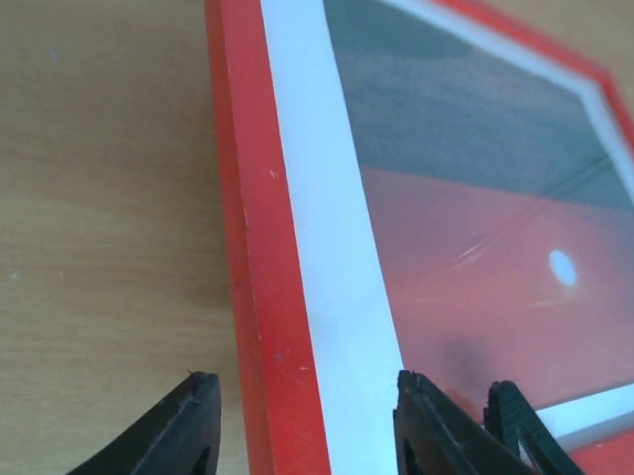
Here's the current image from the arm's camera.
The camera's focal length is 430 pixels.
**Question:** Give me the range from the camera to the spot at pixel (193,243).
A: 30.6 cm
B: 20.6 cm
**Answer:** A

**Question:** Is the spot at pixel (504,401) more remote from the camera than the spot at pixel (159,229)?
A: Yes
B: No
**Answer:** B

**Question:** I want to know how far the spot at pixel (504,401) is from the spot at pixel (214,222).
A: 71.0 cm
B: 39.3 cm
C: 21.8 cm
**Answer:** C

